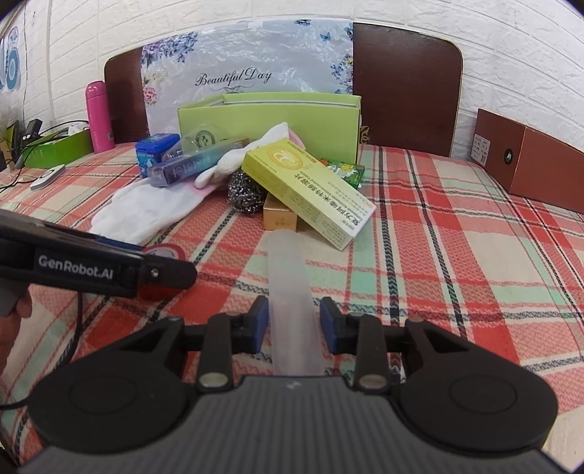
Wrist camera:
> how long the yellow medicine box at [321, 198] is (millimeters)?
approximately 117 millimeters
